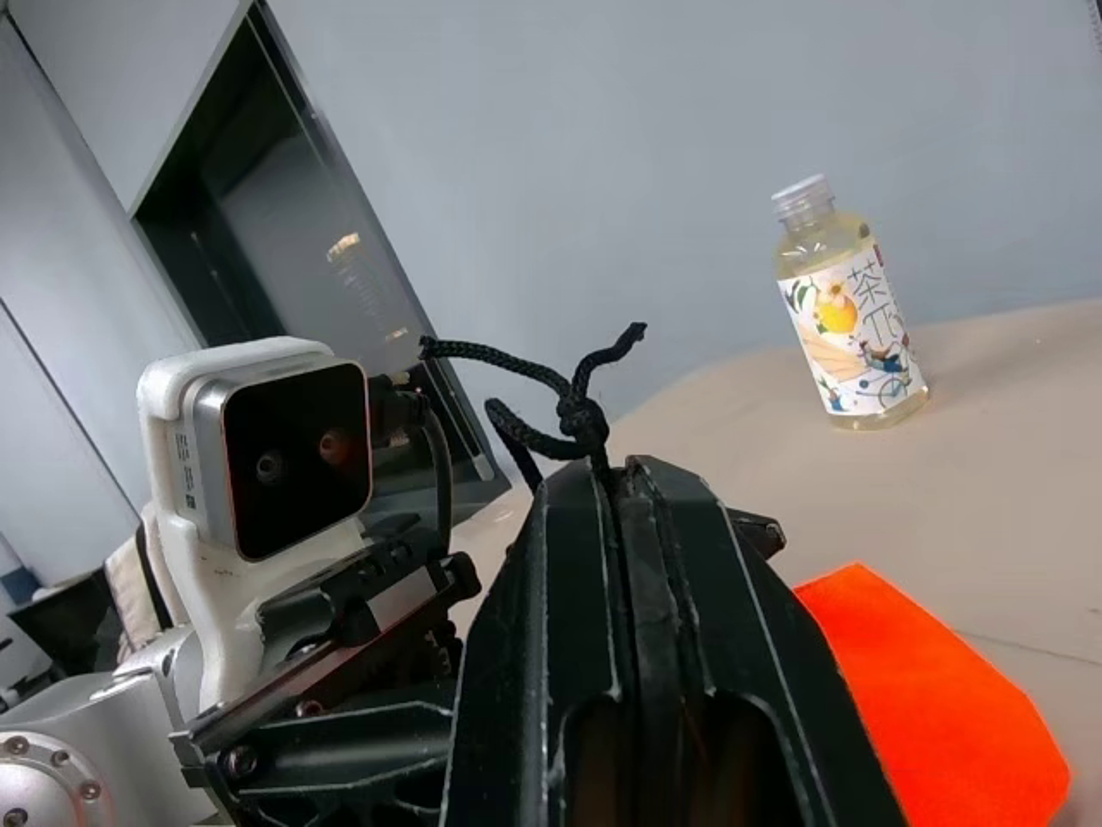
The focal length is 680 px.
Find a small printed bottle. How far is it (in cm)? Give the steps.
Pixel: (839, 300)
Edge pixels: (800, 183), (884, 427)
Apparent span = √((884 − 800)² + (427 − 183)²) = 258 px
True span ≈ 17.2 cm
Distance from the camera = focal length × true span / apparent span = 680 × 17.2 / 258 = 45.3 cm
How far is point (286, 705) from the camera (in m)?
0.125
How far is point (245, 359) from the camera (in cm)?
16.0
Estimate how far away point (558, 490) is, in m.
0.083
